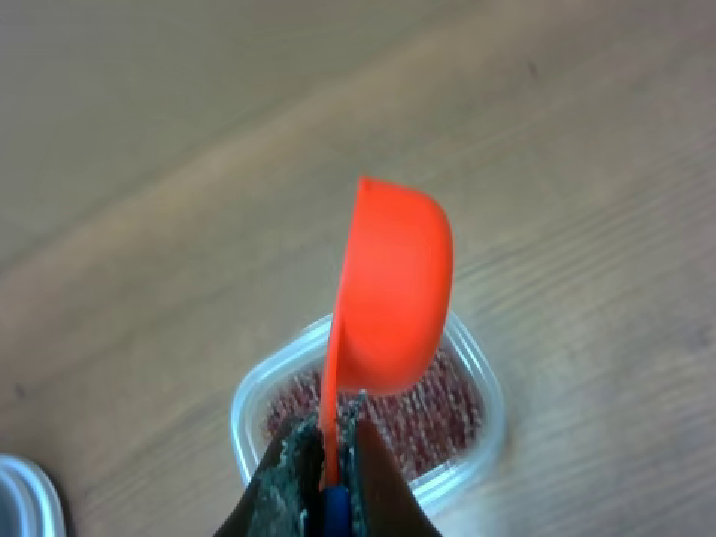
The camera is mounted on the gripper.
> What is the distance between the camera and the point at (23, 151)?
42.5 cm.
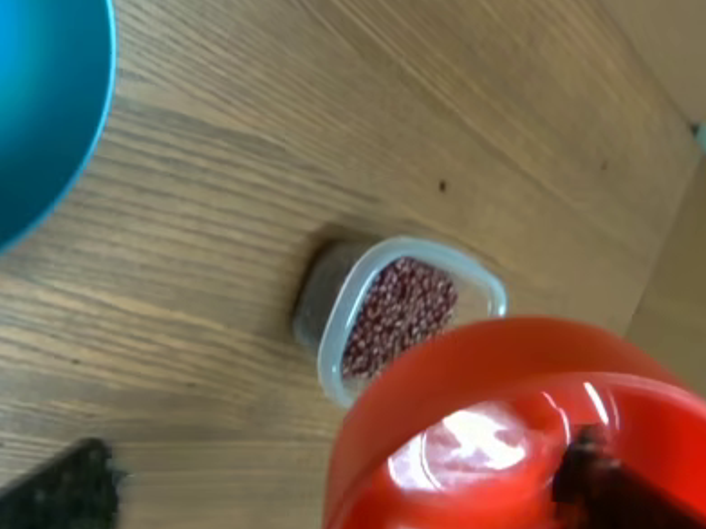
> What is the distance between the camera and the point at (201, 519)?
41.9 cm.
